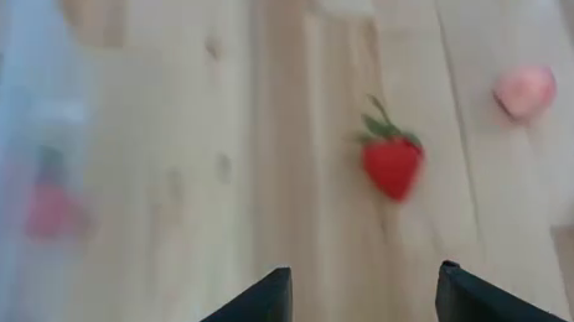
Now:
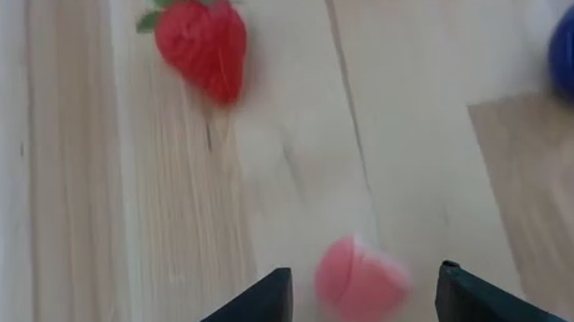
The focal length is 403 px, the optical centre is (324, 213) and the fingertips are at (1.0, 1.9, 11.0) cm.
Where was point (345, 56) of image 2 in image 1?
[472, 179]
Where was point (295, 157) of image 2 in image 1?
[438, 242]
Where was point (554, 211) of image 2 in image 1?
out of view
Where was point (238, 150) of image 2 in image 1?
[401, 231]
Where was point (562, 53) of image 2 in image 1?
out of view
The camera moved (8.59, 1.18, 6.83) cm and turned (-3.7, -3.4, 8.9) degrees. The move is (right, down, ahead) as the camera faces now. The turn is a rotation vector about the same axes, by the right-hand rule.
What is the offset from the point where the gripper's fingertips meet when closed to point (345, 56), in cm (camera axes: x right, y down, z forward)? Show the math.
In image 1: (472, 179)
Lens distortion: small
Corrected for the turn = (472, 179) rotated by (3.7, 3.4, -8.9) degrees = (492, 126)
Disparity in x = 492 - 345 = 147 px
Pixels from centre = 492 - 324 = 168 px
Depth = (focal length · move right - pixels from centre · move ahead) / disparity = (403 · 8.59 - 168 · 6.83) / 147 = (3461.77 - 1147.44) / 147 = 2314.33 / 147 = 15.7 cm
Right of the camera = (x - centre x) · depth / focal length = (345 - 324) · 15.7 / 403 = 0.8 cm
Down from the camera = (y - centre y) · depth / focal length = (56 - 213) · 15.7 / 403 = -6.1 cm
Offset = (right, down, depth) - fingertips = (0.8, -6.1, 15.7) - (1.0, 1.9, 11.0) = (-0.2, -8.0, 4.7) cm
Would the fingertips close on that exact spot? no
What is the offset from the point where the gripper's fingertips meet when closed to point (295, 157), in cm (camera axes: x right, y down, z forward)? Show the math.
In image 1: (438, 242)
Lens distortion: small
Corrected for the turn = (438, 242) rotated by (3.7, 3.4, -8.9) degrees = (465, 196)
Disparity in x = 465 - 295 = 170 px
Pixels from centre = 465 - 324 = 141 px
Depth = (focal length · move right - pixels from centre · move ahead) / disparity = (403 · 8.59 - 141 · 6.83) / 170 = (3461.77 - 963.03) / 170 = 2498.74 / 170 = 14.7 cm
Right of the camera = (x - centre x) · depth / focal length = (295 - 324) · 14.7 / 403 = -1.1 cm
Down from the camera = (y - centre y) · depth / focal length = (157 - 213) · 14.7 / 403 = -2.0 cm
Offset = (right, down, depth) - fingertips = (-1.1, -2.0, 14.7) - (1.0, 1.9, 11.0) = (-2.1, -3.9, 3.7) cm
Would the fingertips close on that exact spot? no
